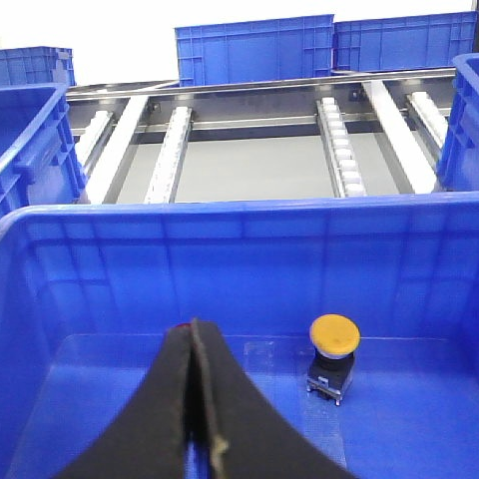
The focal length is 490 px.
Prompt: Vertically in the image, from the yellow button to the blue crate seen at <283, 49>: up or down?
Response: Up.

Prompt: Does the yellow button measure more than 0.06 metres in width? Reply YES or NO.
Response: NO.

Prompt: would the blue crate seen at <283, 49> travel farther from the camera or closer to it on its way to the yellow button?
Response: Closer.

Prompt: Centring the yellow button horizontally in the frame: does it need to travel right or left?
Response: Left.

